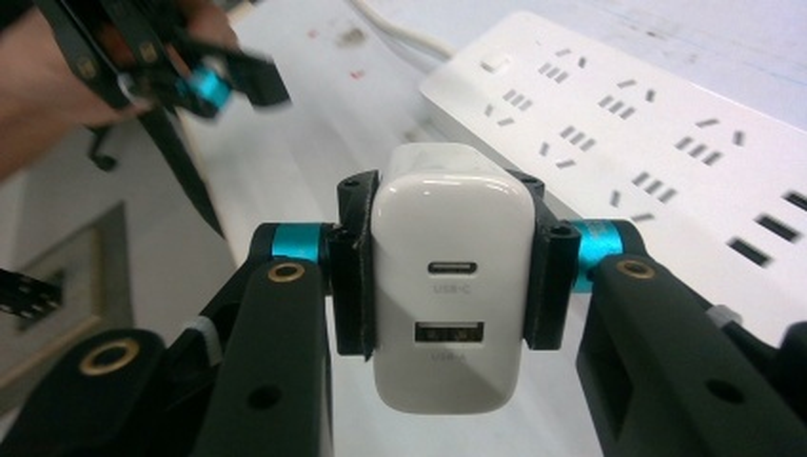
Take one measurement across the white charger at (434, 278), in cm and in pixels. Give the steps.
Actual size ≈ 3.2 cm
Edge pixels: (375, 278), (526, 278)
Size in pixels = 526 - 375 = 151 px
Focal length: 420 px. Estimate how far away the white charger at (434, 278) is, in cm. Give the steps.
Distance from the camera = focal length * actual size / size in pixels = 420 * 3.2 / 151 = 8.9 cm
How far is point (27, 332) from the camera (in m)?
1.376
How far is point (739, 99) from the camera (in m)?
0.213
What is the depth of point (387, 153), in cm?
27.8
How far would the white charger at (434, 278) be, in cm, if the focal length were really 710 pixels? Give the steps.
Distance from the camera = focal length * actual size / size in pixels = 710 * 3.2 / 151 = 15.0 cm
